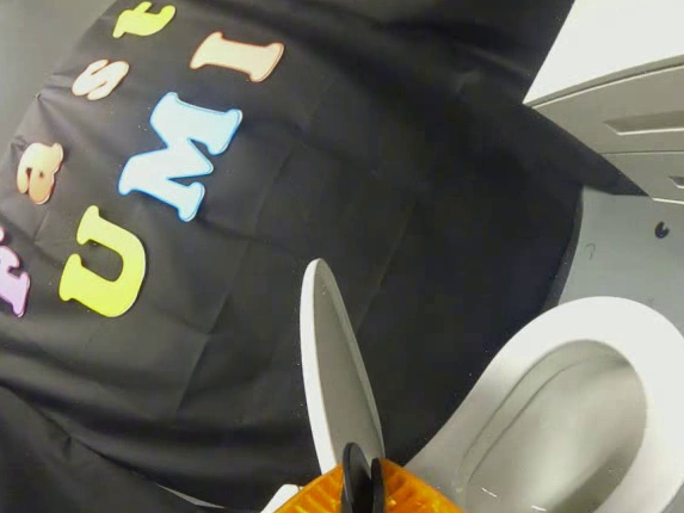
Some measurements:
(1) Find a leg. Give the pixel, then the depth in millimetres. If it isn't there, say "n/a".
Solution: n/a
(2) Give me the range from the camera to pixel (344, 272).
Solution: 1033 millimeters
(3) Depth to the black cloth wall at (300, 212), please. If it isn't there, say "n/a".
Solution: 1024 millimeters
